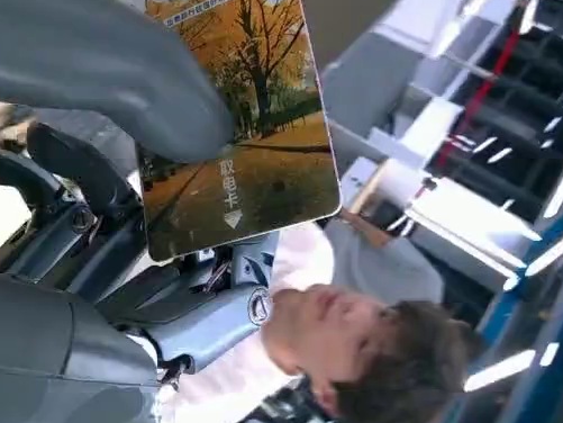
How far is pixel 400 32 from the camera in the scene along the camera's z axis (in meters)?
0.72

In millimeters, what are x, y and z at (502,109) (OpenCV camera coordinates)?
(2422, -1131, 5633)

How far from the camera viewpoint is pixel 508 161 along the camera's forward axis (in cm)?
568.0

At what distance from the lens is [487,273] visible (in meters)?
5.63

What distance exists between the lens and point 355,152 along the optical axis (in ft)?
9.95

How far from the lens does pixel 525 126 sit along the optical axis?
5.61 meters

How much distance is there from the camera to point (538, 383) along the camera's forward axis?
11.705ft

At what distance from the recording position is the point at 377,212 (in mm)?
3379

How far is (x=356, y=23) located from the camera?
0.39m

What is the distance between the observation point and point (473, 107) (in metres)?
5.67
